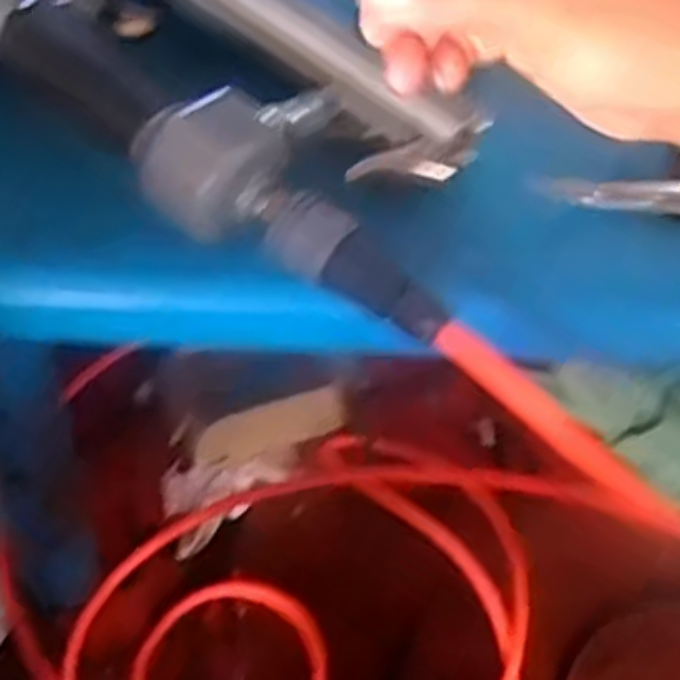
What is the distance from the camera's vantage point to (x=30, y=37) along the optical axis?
0.415 m

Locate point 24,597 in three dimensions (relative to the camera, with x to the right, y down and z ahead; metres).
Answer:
(-0.232, 0.189, 0.757)

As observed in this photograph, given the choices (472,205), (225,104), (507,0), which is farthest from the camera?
(472,205)

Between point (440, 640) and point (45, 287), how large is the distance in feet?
1.899

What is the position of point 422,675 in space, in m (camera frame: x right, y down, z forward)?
(0.068, 0.278, 0.872)

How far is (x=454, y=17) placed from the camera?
295mm

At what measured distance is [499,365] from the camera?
0.364 metres

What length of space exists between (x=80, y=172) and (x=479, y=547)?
20.40 inches

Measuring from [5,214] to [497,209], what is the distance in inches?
7.96

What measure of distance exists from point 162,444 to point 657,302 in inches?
20.78

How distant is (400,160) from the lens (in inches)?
16.41

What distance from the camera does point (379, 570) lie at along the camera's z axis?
868 millimetres

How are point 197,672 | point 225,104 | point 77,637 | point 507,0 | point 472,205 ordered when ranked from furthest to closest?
point 197,672, point 77,637, point 472,205, point 225,104, point 507,0

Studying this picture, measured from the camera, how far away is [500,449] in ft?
3.106

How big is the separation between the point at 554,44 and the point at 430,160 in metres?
0.129

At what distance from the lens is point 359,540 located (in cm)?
86.3

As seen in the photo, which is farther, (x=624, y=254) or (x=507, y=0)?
(x=624, y=254)

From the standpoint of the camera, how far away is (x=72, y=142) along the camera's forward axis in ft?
1.354

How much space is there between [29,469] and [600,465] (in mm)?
397

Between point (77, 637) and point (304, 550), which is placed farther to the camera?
point (304, 550)

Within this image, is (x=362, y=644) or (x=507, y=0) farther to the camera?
(x=362, y=644)

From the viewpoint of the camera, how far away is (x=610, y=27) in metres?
0.288

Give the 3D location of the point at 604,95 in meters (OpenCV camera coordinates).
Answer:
(0.077, -0.071, 0.304)
